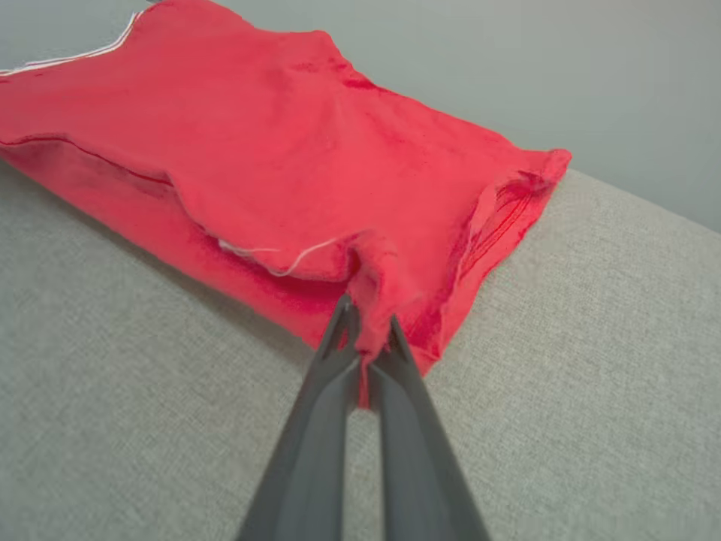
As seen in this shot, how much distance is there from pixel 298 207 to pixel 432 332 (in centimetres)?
10.8

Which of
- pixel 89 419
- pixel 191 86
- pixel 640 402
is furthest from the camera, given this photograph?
pixel 191 86

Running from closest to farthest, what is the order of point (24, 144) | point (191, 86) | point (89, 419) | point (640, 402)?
point (89, 419), point (640, 402), point (24, 144), point (191, 86)

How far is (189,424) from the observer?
0.563ft

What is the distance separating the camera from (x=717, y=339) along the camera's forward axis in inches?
8.84

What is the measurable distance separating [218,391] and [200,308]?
4.8 centimetres

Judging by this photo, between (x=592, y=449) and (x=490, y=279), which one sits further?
(x=490, y=279)

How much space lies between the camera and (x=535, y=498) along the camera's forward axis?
0.166m

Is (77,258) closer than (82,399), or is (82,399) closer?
(82,399)

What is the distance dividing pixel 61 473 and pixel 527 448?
0.217 metres

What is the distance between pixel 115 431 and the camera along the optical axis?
0.168 m

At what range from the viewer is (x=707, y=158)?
0.404 meters

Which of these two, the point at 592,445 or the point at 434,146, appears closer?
the point at 592,445

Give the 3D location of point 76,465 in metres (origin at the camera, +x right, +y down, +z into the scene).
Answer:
(-0.131, 0.090, 0.161)

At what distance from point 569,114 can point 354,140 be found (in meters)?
0.336

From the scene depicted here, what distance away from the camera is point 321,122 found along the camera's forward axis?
0.276 metres

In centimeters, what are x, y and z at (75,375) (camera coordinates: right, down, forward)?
(-14.5, 5.4, 18.0)

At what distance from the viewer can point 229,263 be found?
197 millimetres

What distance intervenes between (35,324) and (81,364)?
0.133 feet

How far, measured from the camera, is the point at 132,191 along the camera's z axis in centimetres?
22.5

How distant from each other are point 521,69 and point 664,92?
152 mm

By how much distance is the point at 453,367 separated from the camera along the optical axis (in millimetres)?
195

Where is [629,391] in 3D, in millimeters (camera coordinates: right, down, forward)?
(143, 64, 198)
